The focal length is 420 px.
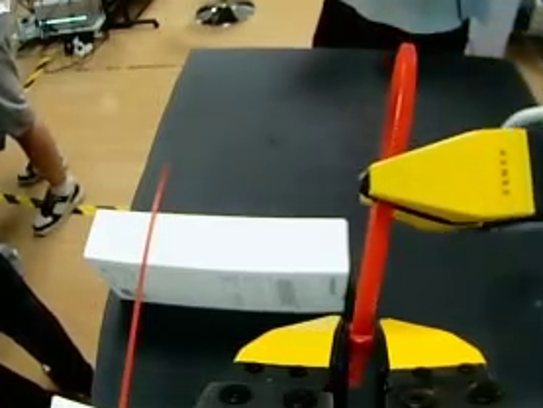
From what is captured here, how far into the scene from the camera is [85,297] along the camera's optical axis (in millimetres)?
1366

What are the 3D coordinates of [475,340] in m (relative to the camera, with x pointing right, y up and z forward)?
(0.229, -0.170, 0.432)

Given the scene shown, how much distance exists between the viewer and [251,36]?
7.322ft

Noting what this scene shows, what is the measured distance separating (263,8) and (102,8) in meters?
1.07

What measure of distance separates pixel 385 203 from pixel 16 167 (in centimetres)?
208.3

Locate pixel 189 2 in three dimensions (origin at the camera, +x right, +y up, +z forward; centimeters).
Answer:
(-60.8, 130.5, 253.3)

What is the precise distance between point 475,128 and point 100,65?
2.15 metres

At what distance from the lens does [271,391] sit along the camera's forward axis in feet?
0.25

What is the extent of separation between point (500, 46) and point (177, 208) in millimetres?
1849

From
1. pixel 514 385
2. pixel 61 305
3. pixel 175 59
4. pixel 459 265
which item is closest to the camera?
pixel 514 385

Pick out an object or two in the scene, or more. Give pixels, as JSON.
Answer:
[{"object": "red tape", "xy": [371, 269]}]

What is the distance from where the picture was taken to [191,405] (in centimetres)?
42.5

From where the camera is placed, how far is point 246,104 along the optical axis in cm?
69.7

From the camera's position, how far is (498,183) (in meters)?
0.11

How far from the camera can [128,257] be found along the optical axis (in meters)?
0.41

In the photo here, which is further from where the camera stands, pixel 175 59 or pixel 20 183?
pixel 175 59

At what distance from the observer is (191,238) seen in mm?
421
